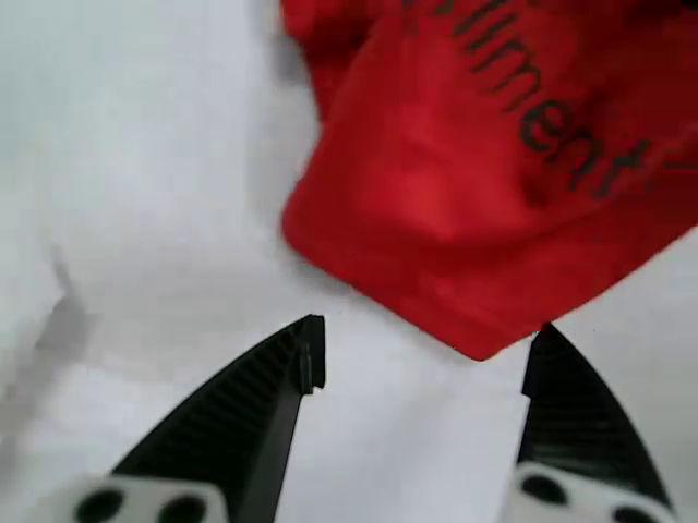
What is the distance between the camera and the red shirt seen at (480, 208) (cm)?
I'd estimate 15.4 centimetres.
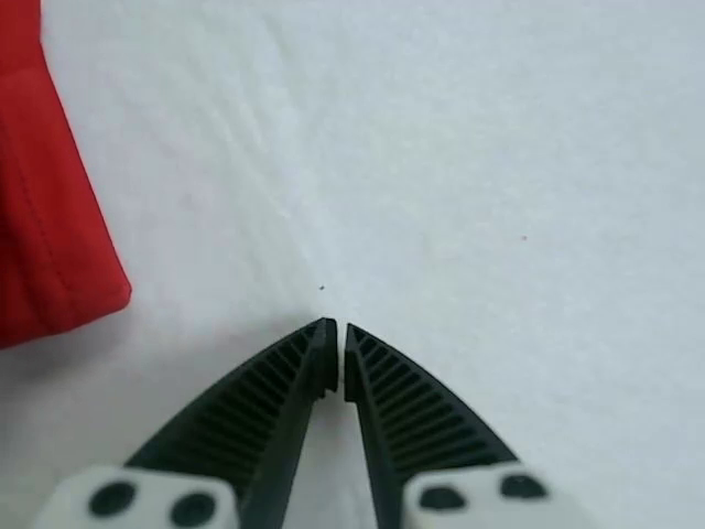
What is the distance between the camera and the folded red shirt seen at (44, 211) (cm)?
I'd estimate 11.8 centimetres.
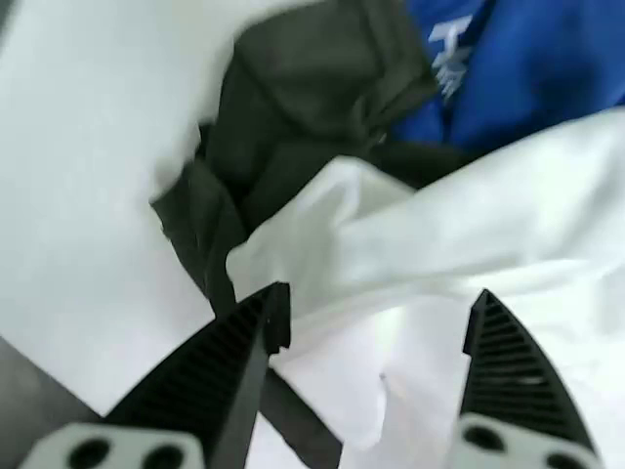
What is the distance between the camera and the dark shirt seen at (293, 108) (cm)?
I'd estimate 22.5 centimetres.
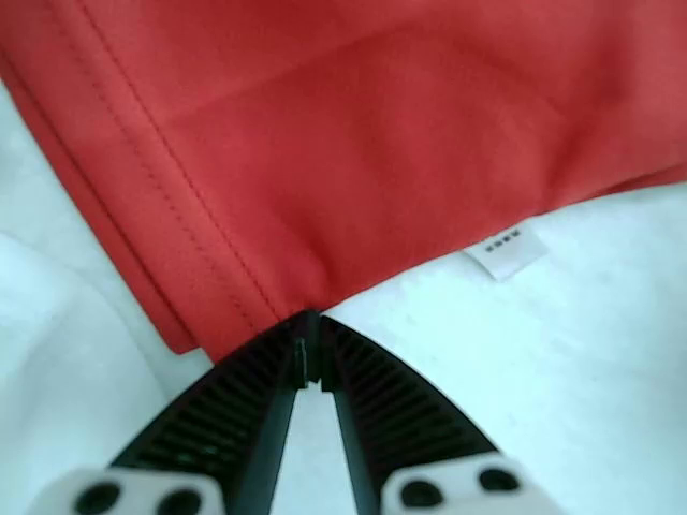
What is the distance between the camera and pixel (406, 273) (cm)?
I'd estimate 13.0 centimetres.
